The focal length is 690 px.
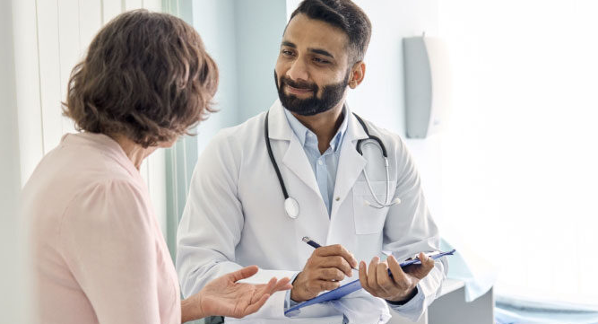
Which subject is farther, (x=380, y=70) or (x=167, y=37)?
(x=380, y=70)

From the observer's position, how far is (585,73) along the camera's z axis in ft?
12.0

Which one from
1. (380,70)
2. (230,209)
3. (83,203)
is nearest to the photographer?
(83,203)

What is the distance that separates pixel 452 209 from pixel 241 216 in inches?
102

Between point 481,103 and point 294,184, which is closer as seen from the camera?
point 294,184

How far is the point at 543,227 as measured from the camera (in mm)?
3831

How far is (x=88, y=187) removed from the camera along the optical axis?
894mm

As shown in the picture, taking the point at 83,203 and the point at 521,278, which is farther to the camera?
the point at 521,278

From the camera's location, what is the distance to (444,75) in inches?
135

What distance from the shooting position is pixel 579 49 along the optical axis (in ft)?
12.0

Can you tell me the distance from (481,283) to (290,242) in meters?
1.33

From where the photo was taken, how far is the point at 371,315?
172 centimetres

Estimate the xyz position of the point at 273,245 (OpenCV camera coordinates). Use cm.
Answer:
(-6, 21, 172)

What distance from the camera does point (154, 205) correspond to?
233 centimetres

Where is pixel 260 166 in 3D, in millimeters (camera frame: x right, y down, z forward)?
(-98, 11, 1753)

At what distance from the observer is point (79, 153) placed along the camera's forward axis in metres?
0.95

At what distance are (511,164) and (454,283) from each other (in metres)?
1.40

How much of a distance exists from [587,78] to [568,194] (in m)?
0.63

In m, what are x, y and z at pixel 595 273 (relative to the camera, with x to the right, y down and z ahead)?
(1.60, 0.60, 3.74)

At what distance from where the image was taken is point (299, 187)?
1.75m

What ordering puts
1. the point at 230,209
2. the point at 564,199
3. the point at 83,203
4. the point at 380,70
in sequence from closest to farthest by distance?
the point at 83,203, the point at 230,209, the point at 380,70, the point at 564,199

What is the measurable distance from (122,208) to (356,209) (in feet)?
3.13

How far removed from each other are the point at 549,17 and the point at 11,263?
3674 mm
